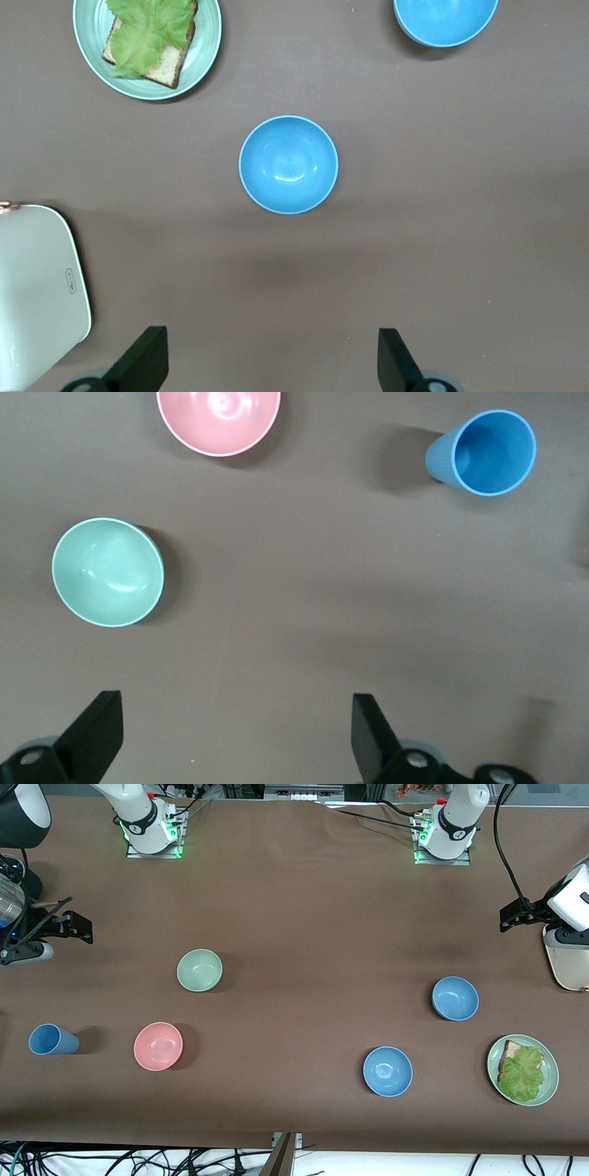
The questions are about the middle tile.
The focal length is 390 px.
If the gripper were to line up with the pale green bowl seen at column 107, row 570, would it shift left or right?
left
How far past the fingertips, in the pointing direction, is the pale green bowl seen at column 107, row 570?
14.2 in
